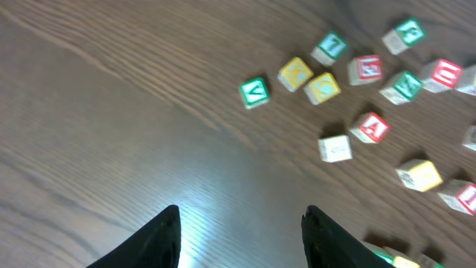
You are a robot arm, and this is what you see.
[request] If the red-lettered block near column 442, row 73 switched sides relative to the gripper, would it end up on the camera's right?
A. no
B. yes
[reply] A
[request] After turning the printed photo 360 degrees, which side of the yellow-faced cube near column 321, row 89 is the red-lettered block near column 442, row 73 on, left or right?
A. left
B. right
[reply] B
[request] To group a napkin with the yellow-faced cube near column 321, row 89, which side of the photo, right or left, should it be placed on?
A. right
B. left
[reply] A
